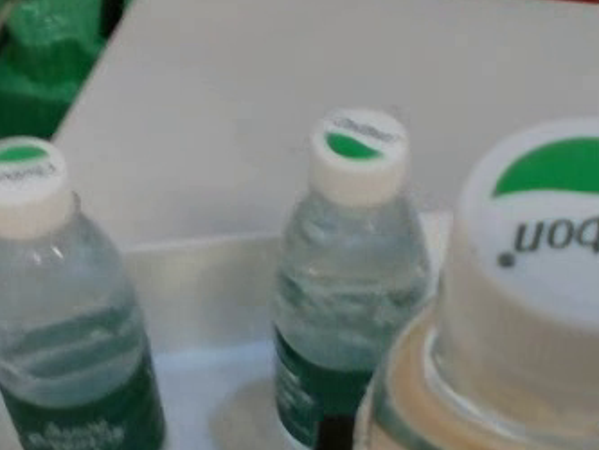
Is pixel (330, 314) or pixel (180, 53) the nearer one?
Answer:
Pixel (330, 314)
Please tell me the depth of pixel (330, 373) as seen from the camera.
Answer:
0.411 metres
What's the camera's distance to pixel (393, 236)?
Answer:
0.374 metres
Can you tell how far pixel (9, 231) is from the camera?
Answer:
0.347 metres
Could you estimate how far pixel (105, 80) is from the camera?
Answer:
0.688 metres
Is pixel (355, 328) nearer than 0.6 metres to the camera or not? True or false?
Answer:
True
